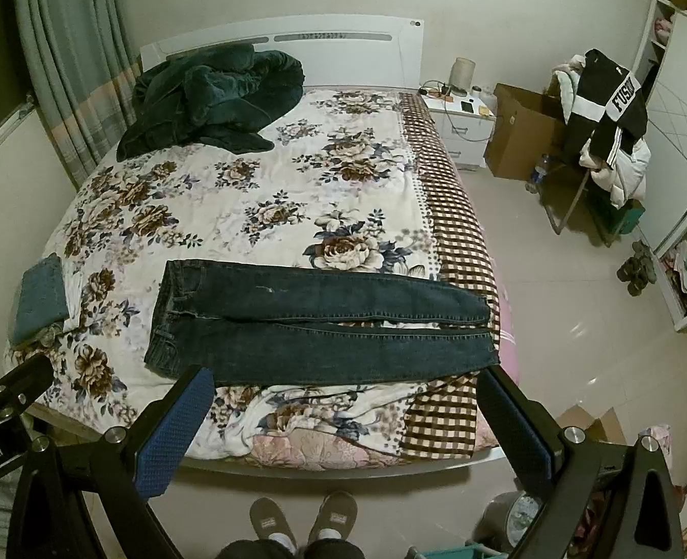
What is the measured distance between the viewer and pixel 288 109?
1362 mm

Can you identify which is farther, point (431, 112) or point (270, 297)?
point (431, 112)

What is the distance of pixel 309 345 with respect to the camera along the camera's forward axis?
28.71 inches

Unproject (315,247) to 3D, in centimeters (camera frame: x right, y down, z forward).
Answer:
(-7.9, -9.1, 88.7)

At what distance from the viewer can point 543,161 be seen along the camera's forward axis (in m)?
1.56

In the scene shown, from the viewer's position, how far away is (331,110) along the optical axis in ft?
4.46

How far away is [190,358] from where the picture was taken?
27.30 inches

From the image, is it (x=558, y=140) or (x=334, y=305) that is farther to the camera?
(x=558, y=140)

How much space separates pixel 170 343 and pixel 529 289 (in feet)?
4.92

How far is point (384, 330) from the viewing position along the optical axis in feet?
2.46

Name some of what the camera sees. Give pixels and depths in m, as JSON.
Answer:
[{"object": "nightstand", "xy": [464, 125], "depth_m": 1.529}]

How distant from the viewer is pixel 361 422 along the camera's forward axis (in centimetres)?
65.2

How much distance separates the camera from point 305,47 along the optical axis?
4.531ft

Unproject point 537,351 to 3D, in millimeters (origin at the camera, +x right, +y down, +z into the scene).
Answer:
(851, 318, 1167)

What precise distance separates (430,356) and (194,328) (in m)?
0.59

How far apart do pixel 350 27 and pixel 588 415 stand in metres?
2.16

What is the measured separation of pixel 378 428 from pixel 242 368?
34.2cm

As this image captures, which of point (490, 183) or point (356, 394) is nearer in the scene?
point (356, 394)
